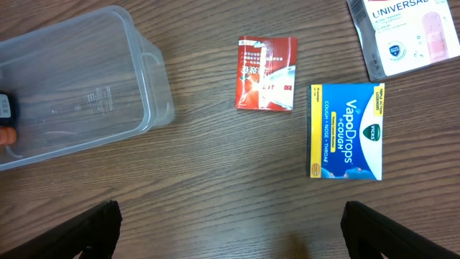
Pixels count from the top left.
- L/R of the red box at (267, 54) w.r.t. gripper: right
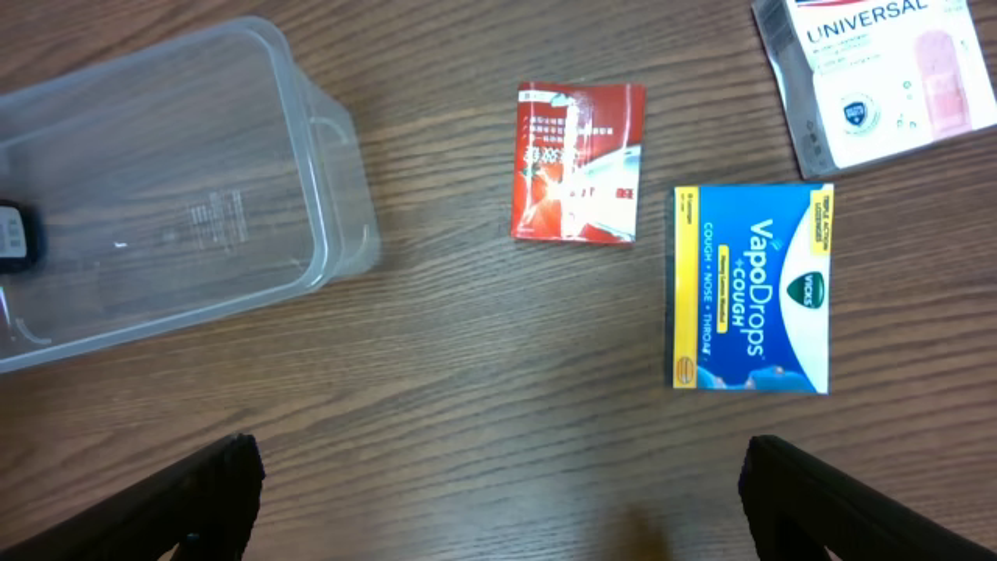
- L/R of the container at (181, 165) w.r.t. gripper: left
